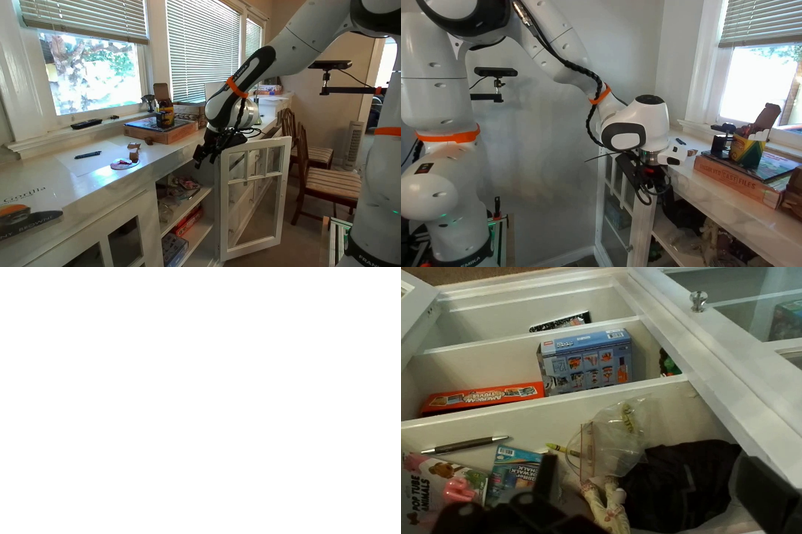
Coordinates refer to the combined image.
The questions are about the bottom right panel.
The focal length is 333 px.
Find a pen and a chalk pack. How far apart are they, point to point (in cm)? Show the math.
Pen: pixel (466, 444), depth ≈ 52.1 cm
Chalk pack: pixel (513, 471), depth ≈ 53.7 cm
Offset in the image plane ≈ 8.2 cm
Depth offset = 53.7 - 52.1 = 1.6 cm
Distance = √(offset in the image plane² + depth offset²) = √(8.2² + 1.6²) = 8.4 cm
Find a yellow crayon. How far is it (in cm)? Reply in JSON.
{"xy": [558, 448], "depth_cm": 55.3}
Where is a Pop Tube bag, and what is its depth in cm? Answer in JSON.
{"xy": [445, 480], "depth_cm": 54.3}
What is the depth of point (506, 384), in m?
0.79
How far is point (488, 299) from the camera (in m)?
0.96
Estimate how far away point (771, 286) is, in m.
0.94
